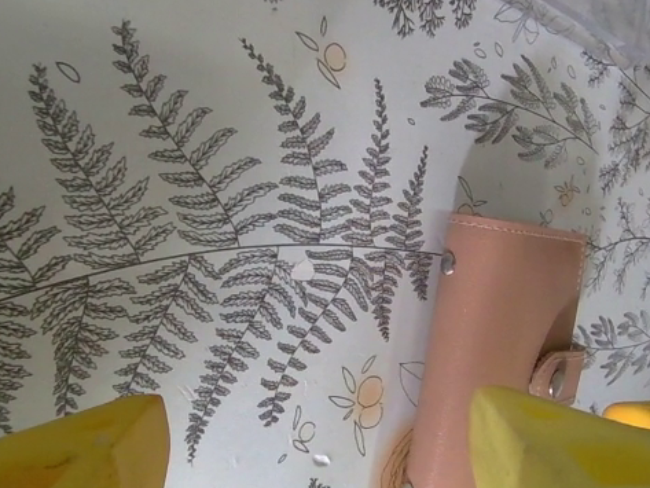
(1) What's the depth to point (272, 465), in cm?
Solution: 14.9 centimeters
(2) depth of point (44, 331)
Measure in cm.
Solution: 10.8 centimeters
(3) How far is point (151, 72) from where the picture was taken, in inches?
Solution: 4.5 inches
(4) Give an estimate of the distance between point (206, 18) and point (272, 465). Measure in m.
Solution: 0.117 meters
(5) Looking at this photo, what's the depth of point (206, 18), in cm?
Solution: 11.9 centimeters
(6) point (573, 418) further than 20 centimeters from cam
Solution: no
